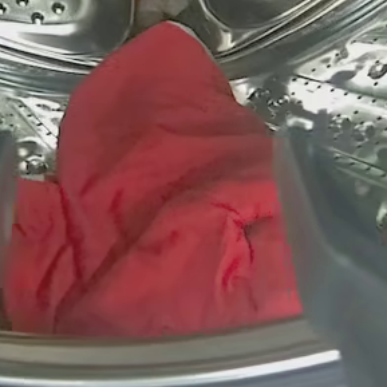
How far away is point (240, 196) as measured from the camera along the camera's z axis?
0.967 feet

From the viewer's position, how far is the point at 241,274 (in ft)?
0.913

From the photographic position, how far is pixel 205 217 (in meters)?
0.286

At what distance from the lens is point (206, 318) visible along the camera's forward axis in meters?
0.271
